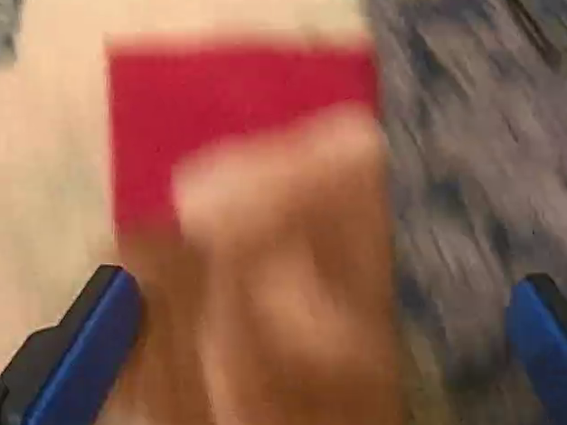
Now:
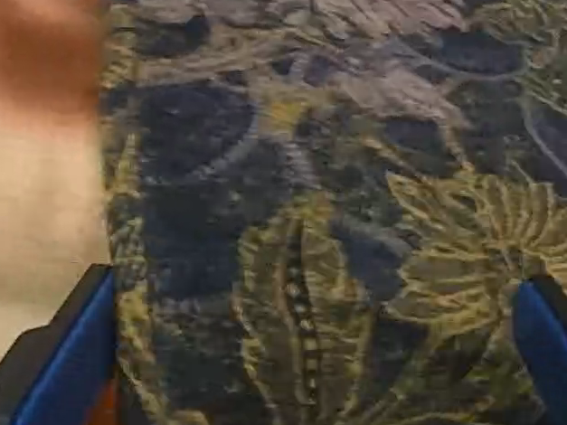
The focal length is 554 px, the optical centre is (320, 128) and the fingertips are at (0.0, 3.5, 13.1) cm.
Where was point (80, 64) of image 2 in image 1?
[375, 419]
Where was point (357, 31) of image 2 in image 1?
out of view
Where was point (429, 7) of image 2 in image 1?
out of view
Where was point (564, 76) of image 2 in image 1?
out of view
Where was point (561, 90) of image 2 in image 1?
out of view
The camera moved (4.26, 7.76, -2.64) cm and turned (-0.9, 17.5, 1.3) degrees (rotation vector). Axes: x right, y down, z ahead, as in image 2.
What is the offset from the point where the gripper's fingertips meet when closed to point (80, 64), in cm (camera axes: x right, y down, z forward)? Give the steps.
Same point in image 1: (375, 419)
Lens distortion: too large to triangulate
Estimated depth ~ 13.7 cm
Right of the camera ~ -6.4 cm
Down from the camera ~ -1.7 cm
From the fingertips = (right, down, depth) - fingertips = (-6.4, -1.7, 13.7) - (0.0, 3.5, 13.1) = (-6.4, -5.2, 0.6) cm
Is that point where the fingertips would close? no
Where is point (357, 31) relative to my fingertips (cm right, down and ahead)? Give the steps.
Same point in image 1: out of view, so can't triangulate
Estimated depth ~ 19.3 cm
Right of the camera = (x - centre x) * depth / focal length = (357 - 320) * 19.3 / 554 = 1.3 cm
Down from the camera = (y - centre y) * depth / focal length = (31 - 128) * 19.3 / 554 = -3.4 cm
From the fingertips = (right, down, depth) - fingertips = (1.3, -3.4, 19.3) - (0.0, 3.5, 13.1) = (1.3, -6.9, 6.2) cm
Is that point where the fingertips would close? no
